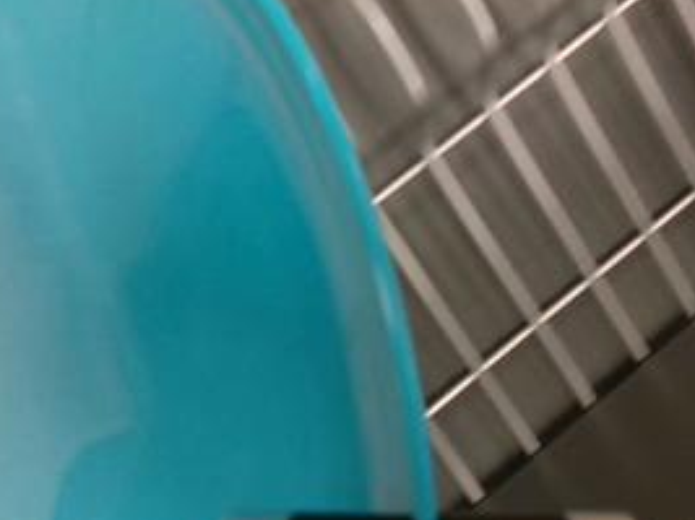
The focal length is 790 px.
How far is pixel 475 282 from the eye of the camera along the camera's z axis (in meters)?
0.335

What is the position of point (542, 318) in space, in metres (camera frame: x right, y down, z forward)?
(0.083, 0.025, 0.339)

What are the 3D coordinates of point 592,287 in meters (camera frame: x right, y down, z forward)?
(0.106, 0.012, 0.343)

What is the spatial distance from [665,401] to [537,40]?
155 mm

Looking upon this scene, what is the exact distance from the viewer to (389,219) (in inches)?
12.72

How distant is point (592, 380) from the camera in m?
0.348

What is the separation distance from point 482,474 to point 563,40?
185 mm

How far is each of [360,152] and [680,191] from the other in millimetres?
146

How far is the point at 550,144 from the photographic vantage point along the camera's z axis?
0.336 metres

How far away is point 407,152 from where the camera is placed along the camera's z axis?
32.3 cm

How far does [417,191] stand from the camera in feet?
1.063

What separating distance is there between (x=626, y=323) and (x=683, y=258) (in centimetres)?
4.0

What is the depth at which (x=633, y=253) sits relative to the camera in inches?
13.73

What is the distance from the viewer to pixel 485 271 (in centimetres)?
33.5

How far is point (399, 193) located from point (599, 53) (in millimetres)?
104

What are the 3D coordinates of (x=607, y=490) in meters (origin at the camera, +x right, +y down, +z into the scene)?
(0.093, 0.083, 0.288)

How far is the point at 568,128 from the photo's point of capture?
336 mm

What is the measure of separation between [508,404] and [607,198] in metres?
0.099

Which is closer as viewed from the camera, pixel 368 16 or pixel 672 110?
pixel 368 16
